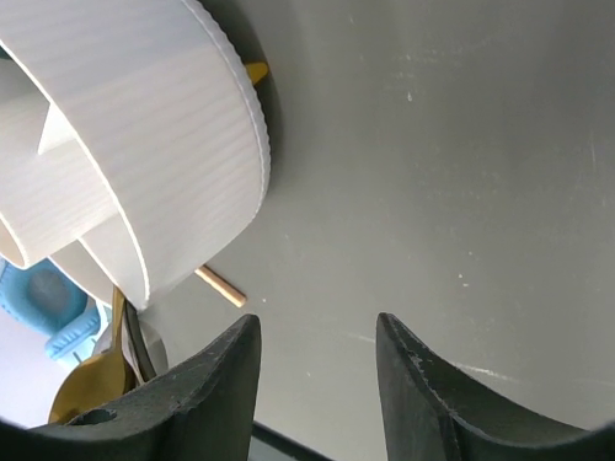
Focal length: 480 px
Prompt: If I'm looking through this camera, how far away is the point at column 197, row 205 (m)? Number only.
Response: 0.195

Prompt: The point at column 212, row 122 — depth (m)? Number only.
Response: 0.193

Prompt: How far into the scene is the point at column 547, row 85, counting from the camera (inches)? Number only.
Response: 5.9

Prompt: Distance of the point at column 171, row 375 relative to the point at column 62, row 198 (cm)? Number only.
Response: 13.1

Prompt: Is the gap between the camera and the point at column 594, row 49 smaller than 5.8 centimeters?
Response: no

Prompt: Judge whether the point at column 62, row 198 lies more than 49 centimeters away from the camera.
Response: no

